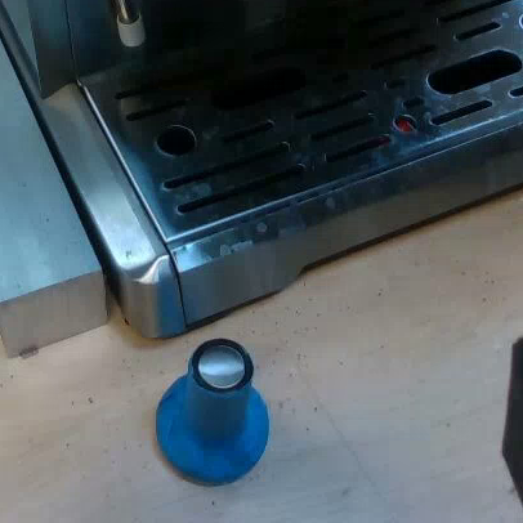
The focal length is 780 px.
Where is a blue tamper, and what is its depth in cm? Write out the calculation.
Location: (211, 418)
Edges: (173, 382), (264, 450)
Apparent span = √((264 - 173)² + (450 - 382)²) = 114 px
Real span ≈ 4.9 cm
Depth = focal length × real span / apparent span = 780 × 4.9 / 114 = 33.5 cm
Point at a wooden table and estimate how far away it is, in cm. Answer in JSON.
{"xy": [394, 330], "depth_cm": 39.0}
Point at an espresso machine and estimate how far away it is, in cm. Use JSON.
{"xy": [137, 253], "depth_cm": 34.4}
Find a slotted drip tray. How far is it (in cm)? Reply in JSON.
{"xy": [330, 124], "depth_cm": 39.1}
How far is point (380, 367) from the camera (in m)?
0.378
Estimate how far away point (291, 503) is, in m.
0.339
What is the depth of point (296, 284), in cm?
40.3
